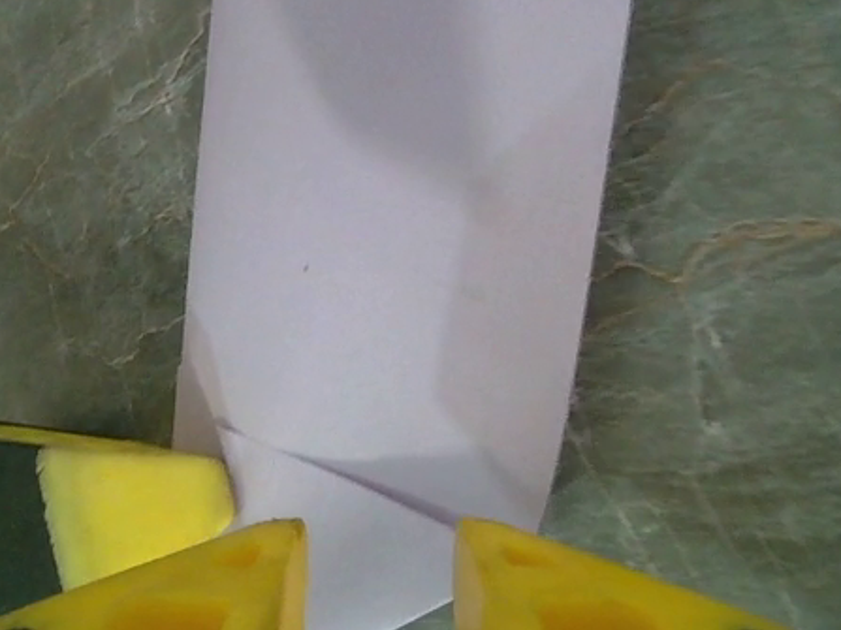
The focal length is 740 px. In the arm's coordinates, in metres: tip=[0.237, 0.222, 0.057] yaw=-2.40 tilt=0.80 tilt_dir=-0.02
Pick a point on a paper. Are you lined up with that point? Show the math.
Paper: pixel (416, 57)
Going straight down, the gripper lands at: (526, 494)
Offset right in the image: about -0.017 m
Offset up in the image: about 0.079 m
Image right, in the arm's axes = (cos(yaw), sin(yaw)) = (cos(-2.40), sin(-2.40)) = (-0.737, -0.675)
Image up, in the arm's axes = (-sin(yaw), cos(yaw)) = (0.675, -0.737)
Move = offset right * image right + offset up * image up = -0.017 * (-0.737, -0.675) + 0.079 * (0.675, -0.737) = (0.066, -0.047) m
Goal = tip + move = (0.237, 0.222) + (0.066, -0.047) = (0.303, 0.175) m
Distance to move = sqrt(0.066^2 + (-0.047)^2) = 0.081 m
Lined up (within 0.02 m)? 0.081 >= 0.02, so no
